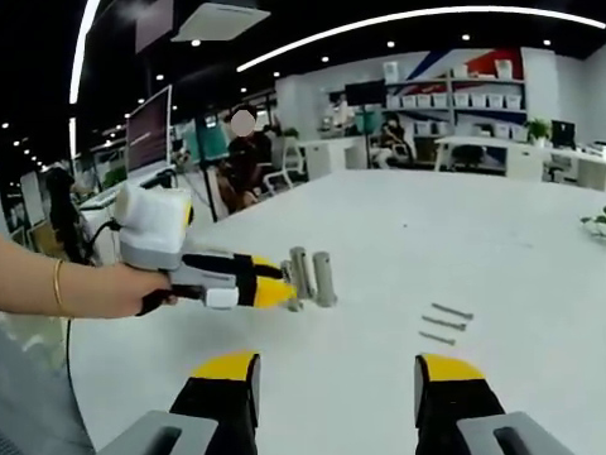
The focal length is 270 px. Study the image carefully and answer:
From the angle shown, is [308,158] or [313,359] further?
[308,158]

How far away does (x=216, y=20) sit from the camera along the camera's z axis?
2.353 m

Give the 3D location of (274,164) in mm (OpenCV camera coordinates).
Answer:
(-283, -615, 2585)

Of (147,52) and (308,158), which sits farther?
(308,158)

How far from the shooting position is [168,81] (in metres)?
3.756

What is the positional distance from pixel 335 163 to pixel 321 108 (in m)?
2.741

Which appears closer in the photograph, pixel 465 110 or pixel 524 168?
pixel 524 168

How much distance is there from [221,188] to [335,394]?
2.380 metres

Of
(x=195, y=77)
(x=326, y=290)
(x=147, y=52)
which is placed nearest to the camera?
(x=326, y=290)

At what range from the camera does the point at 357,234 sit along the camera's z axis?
1.643 ft

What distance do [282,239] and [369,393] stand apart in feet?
1.230

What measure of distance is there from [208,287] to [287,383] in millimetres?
112

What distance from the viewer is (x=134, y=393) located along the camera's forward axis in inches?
7.89

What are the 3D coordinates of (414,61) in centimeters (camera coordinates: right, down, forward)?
(221.5, -346.8, 440.6)

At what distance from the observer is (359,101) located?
12.458 feet

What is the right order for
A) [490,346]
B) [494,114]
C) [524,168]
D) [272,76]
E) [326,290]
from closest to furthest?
[490,346] → [326,290] → [524,168] → [494,114] → [272,76]

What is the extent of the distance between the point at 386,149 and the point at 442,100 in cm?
173.1

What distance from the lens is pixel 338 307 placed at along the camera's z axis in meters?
0.306

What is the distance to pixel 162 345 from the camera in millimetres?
273

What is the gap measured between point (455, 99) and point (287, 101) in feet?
11.909

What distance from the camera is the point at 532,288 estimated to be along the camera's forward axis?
247 millimetres

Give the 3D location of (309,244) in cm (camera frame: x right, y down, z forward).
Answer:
(1.3, 3.1, 49.0)

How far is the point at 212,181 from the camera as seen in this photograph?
2214 mm
